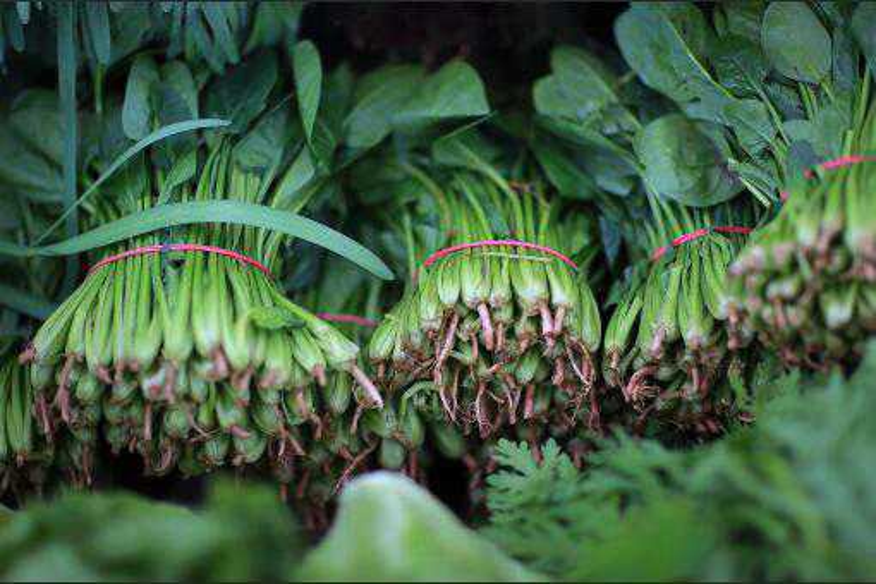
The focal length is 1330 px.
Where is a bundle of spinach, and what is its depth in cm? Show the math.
Pixel: (201, 304)
Edge pixels: (181, 466), (229, 71)
Size in pixels = √((229 - 181)² + (466 - 71)²) = 398 px
Real size ≈ 16.8 cm
Distance from the camera = focal length · real size / size in pixels = 1330 · 16.8 / 398 = 56.1 cm
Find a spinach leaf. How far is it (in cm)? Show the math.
Pixel: (684, 162)
Edge pixels: (644, 127), (730, 198)
Size in pixels = √((730 - 644)² + (198 - 127)²) = 112 px
Real size ≈ 5.0 cm
Distance from the camera = focal length · real size / size in pixels = 1330 · 5.0 / 112 = 59.4 cm
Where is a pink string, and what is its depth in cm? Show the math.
Pixel: (184, 249)
Edge pixels: (93, 265), (270, 270)
Size in pixels = √((270 - 93)² + (270 - 265)²) = 177 px
Real size ≈ 7.6 cm
Distance from the camera = focal length · real size / size in pixels = 1330 · 7.6 / 177 = 57.1 cm
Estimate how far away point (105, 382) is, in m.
0.537
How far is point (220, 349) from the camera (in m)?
0.535
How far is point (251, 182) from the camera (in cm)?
61.0
